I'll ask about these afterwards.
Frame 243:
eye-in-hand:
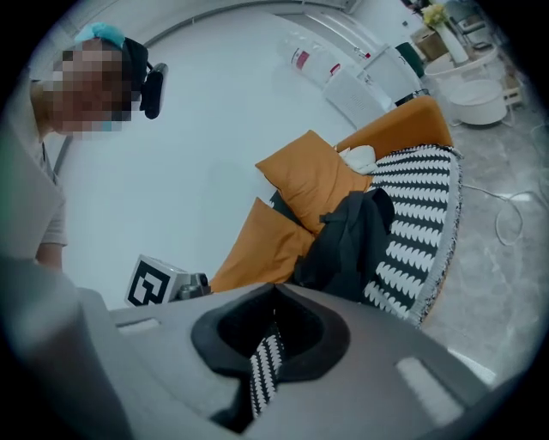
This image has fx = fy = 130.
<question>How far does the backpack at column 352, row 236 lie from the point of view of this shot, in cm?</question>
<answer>27.7cm</answer>
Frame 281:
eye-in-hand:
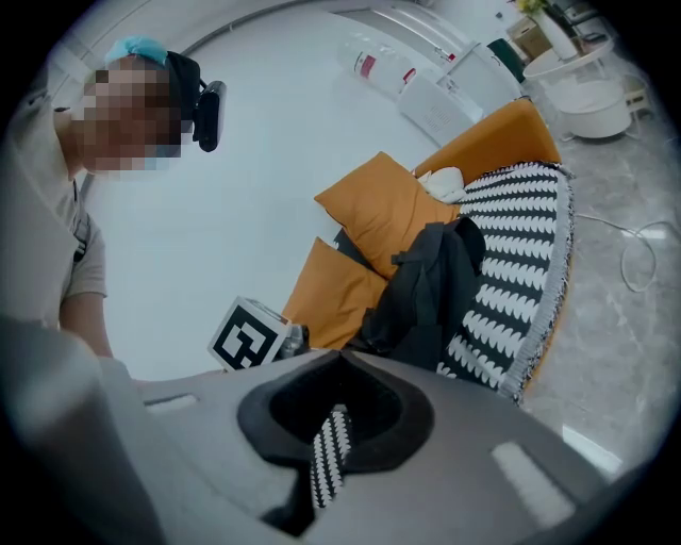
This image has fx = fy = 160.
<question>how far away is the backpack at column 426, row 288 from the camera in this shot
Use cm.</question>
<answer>28.0cm</answer>
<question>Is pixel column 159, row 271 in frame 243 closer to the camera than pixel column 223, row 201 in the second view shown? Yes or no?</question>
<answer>yes</answer>
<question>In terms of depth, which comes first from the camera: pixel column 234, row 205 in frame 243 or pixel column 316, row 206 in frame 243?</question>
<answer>pixel column 316, row 206 in frame 243</answer>
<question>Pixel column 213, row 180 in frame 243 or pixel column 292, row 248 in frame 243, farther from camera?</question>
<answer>pixel column 213, row 180 in frame 243</answer>
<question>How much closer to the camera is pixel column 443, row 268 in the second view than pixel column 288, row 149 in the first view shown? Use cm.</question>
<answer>37.0cm</answer>
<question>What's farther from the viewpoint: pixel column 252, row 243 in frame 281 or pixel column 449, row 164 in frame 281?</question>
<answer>pixel column 252, row 243 in frame 281</answer>
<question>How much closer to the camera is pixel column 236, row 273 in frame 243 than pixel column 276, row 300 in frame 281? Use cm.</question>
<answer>19.9cm</answer>
